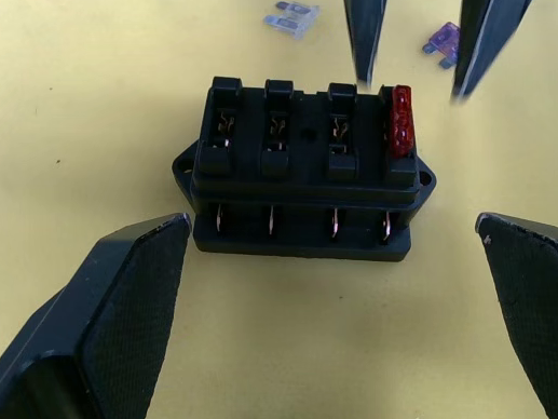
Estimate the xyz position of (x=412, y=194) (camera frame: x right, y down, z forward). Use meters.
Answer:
(0.037, -0.004, 0.116)

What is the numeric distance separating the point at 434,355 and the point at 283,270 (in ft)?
0.162

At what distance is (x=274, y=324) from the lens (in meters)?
0.122

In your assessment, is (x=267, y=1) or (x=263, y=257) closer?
(x=263, y=257)

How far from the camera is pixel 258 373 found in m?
0.115

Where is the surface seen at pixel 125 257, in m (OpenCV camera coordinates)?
(-0.026, 0.008, 0.072)

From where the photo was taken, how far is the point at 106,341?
6.3 centimetres

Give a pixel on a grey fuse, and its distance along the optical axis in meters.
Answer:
[289, 18], 0.179 meters

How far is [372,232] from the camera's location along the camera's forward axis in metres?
0.129

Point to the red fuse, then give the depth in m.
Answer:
[400,122], 0.117 m

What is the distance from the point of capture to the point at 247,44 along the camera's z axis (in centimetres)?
17.2

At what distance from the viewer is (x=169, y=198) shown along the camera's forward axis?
0.141 m

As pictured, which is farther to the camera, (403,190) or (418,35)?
(418,35)

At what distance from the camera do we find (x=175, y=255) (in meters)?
0.094

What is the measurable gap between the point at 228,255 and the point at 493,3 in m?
0.098

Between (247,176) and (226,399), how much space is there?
0.059m

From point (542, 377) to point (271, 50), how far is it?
0.477ft

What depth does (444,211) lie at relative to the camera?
0.139 m
